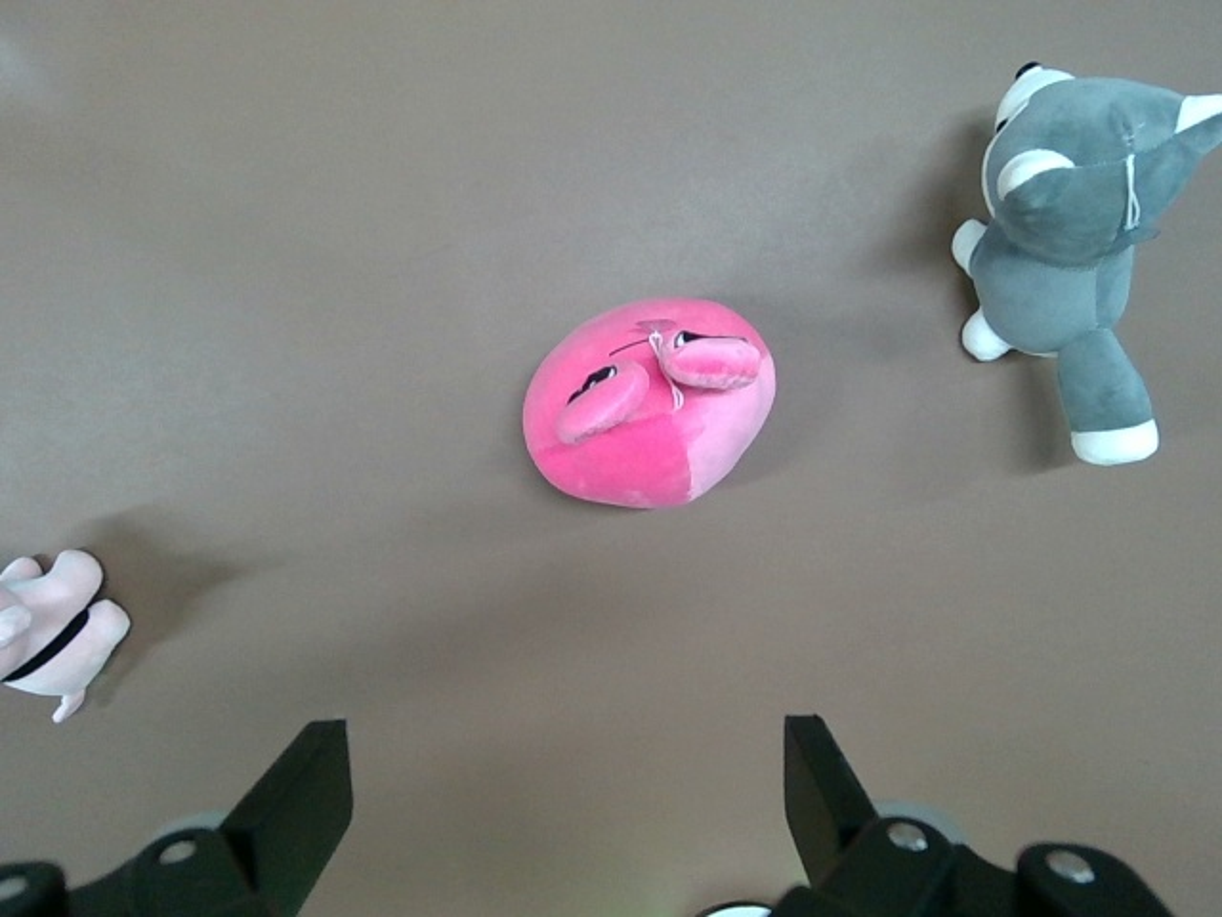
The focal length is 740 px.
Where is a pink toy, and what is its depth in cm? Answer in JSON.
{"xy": [650, 411], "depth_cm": 46.1}
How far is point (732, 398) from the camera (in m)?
0.472
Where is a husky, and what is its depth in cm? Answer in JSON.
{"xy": [1068, 251], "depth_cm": 47.9}
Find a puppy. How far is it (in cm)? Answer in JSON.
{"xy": [50, 631], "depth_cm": 58.8}
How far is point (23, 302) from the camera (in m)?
0.616
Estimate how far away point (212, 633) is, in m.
0.659
